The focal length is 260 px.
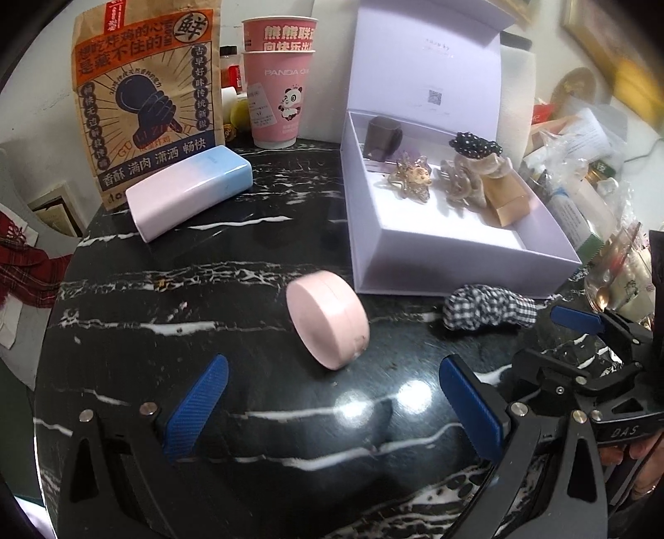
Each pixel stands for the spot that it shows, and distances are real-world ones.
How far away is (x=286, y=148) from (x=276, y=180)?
83 millimetres

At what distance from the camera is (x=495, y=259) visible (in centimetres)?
15.2

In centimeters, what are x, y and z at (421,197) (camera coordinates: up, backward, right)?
(8.8, -24.8, 9.7)

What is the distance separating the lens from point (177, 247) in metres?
0.18

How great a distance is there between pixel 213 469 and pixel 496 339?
21.4 centimetres

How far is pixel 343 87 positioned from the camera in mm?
261

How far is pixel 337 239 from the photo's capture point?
0.679ft

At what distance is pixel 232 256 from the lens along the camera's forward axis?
0.605 feet

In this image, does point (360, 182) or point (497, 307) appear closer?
point (497, 307)

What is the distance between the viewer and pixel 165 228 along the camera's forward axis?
0.601 feet

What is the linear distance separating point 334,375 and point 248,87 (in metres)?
0.31

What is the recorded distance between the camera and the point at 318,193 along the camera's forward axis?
0.24 metres

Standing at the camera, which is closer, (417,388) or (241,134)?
(417,388)

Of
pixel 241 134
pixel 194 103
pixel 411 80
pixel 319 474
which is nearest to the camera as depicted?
pixel 319 474

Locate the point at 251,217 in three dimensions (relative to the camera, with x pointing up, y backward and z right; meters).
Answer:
(0.056, -0.213, -0.070)

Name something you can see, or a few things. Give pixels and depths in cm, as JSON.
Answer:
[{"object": "lilac box", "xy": [452, 269], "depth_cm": 16.0}]

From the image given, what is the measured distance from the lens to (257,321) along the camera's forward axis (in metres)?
0.16

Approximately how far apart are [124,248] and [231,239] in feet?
0.36
